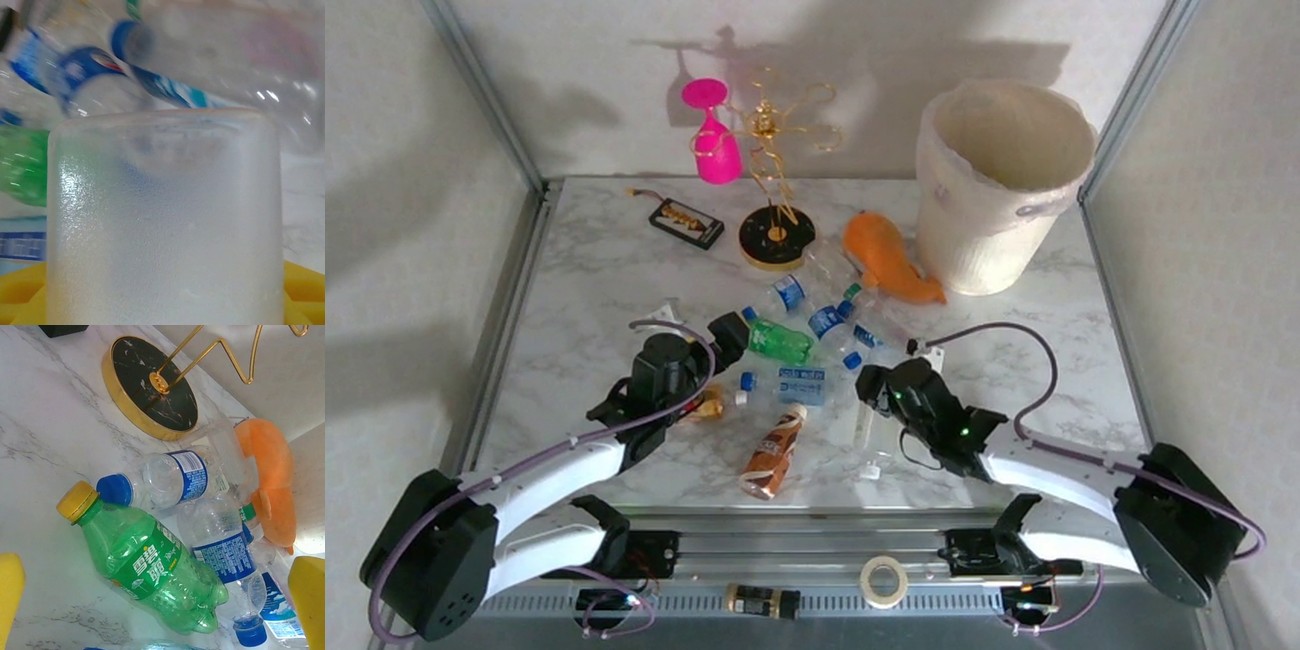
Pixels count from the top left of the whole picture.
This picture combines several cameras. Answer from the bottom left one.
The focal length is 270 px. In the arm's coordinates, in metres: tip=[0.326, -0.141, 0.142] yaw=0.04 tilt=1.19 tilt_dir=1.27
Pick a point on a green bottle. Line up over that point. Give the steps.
Green bottle: pixel (148, 562)
Spot straight below the gripper: (33, 603)
Gap right in the picture ≈ 0.056 m
Gap up in the picture ≈ 0.028 m
Picture right, in the arm's axes = (cos(yaw), sin(yaw)) = (cos(0.04), sin(0.04)) = (0.999, 0.040)
Picture up, in the arm's axes = (-sin(yaw), cos(yaw)) = (-0.040, 0.999)
Move = gap right × picture right + gap up × picture up = 0.056 × (0.999, 0.040) + 0.028 × (-0.040, 0.999) = (0.055, 0.030) m
Target = tip + move = (0.326, -0.141) + (0.055, 0.030) = (0.381, -0.111) m
Distance to move = √(0.055² + 0.030²) = 0.063 m
Lined up before moving (within 0.02 m)? 0.063 ≥ 0.02, so no
